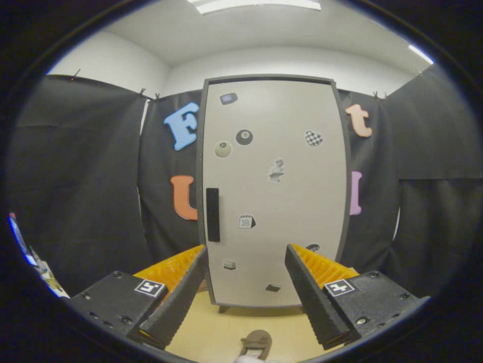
1. Relative to the camera, is the spot at pixel (x=218, y=123) farther off than the spot at pixel (x=144, y=221)? Write 1 for yes and 0 for no.
0
2. I'd like the distance from the camera to the dark vertical handle at pixel (x=212, y=215). Give it in centimetres.
About 39.8 centimetres.
3. what depth is the shoe cabinet at pixel (x=274, y=191) at
Give it in centimetres.
About 38.6 centimetres.
